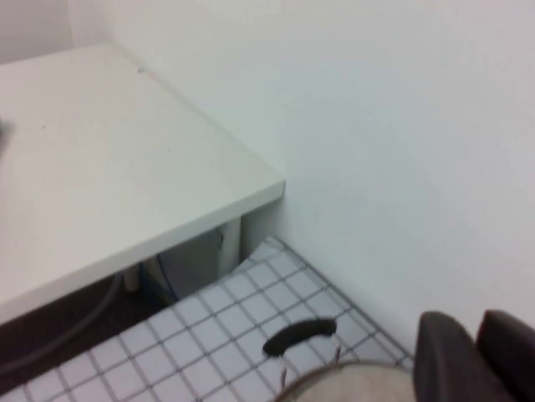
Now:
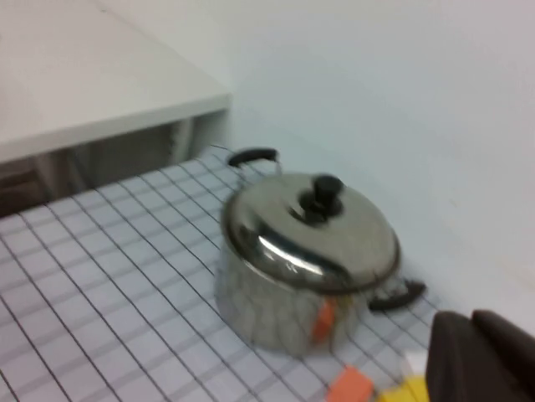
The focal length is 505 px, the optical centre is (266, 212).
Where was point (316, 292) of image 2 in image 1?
out of view
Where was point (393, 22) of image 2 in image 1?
[496, 128]
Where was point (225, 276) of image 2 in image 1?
out of view
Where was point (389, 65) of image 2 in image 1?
[492, 186]
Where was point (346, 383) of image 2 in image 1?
out of view
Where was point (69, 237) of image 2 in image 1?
out of view
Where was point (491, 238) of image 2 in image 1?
out of view
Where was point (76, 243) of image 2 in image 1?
out of view
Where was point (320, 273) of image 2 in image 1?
out of view
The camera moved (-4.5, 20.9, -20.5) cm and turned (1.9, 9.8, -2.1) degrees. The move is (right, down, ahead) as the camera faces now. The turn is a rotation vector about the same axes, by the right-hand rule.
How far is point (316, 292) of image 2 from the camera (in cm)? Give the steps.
Same point in image 1: out of view, so can't triangulate
Depth ≈ 54.6 cm
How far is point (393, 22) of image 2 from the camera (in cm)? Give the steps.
Same point in image 1: (496, 128)
Lens distortion: small
Without the rotation = (496, 128) rotated by (-1.9, -9.8, 2.1) degrees = (400, 156)
Parallax in y = 156 - 22 = 134 px
Pixels from centre = 156 - 212 = -56 px
Depth = (focal length · move down - pixels from centre · move ahead) / parallax = (505 · 20.9 - (-56) · (-20.5)) / 134 = (10554.5 - 1148) / 134 = 9406.5 / 134 = 70.2 cm
